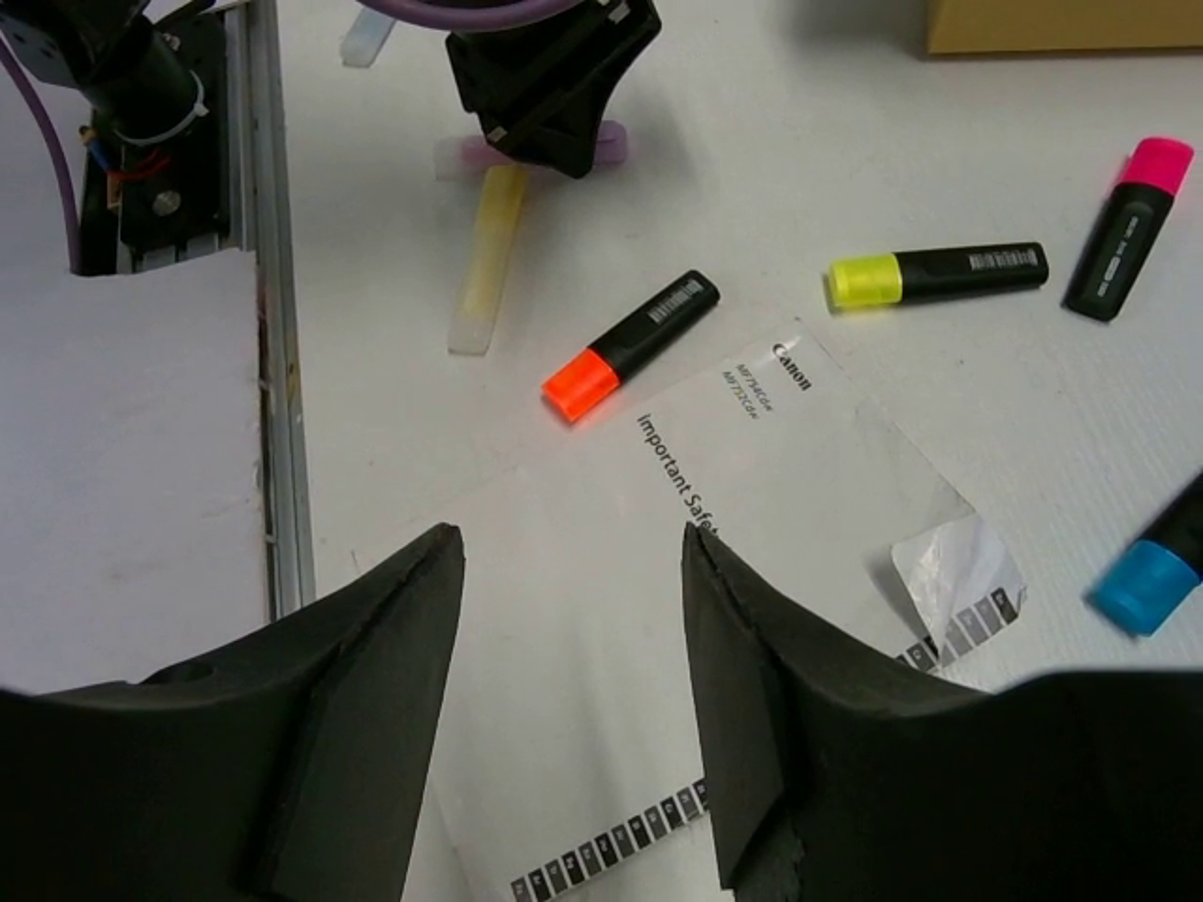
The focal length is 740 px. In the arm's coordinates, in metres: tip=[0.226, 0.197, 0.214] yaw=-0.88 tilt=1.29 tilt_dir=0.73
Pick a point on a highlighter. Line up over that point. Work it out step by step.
Highlighter: pixel (670, 314)
Where the gripper would land: (642, 669)
Error right in the picture ≈ 0.017 m
Error up in the picture ≈ 0.177 m
Picture right, in the arm's axes = (cos(yaw), sin(yaw)) = (cos(-0.88), sin(-0.88)) = (0.637, -0.771)
Picture up, in the arm's axes = (-sin(yaw), cos(yaw)) = (0.771, 0.637)
Move = error right × picture right + error up × picture up = 0.017 × (0.637, -0.771) + 0.177 × (0.771, 0.637) = (0.147, 0.100) m
Goal = tip + move = (0.226, 0.197) + (0.147, 0.100) = (0.373, 0.297) m
Distance to move = √(0.147² + 0.100²) = 0.178 m
Lined up already (within 0.02 m)? 0.178 ≥ 0.02, so no
